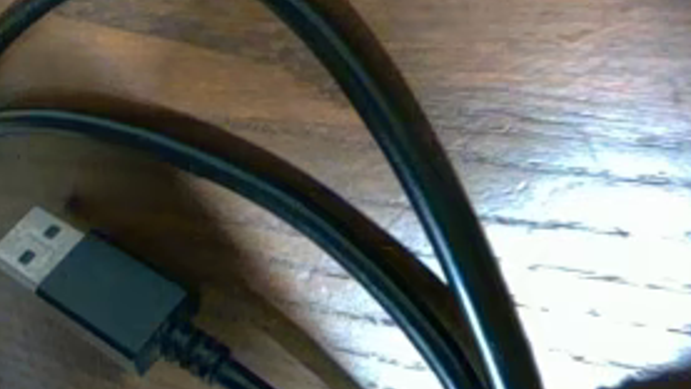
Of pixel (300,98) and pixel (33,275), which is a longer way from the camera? Measured from the camera, the farther of pixel (300,98) and pixel (33,275) is pixel (33,275).
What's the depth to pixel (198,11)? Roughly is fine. The camera sees pixel (198,11) at a depth of 4 inches.
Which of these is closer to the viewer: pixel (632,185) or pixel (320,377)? Between pixel (632,185) and pixel (320,377), the one closer to the camera is pixel (632,185).
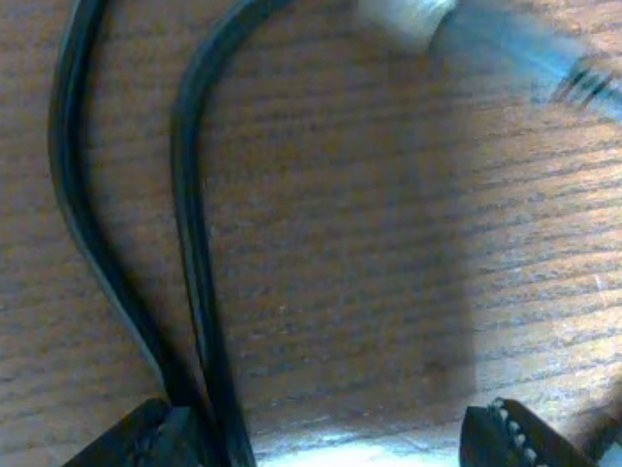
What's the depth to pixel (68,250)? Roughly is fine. The camera sees pixel (68,250) at a depth of 4 inches.
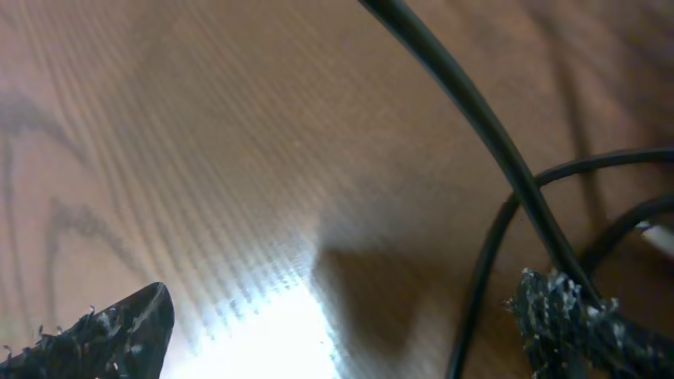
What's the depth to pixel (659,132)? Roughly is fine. The camera sees pixel (659,132) at a depth of 5 inches.
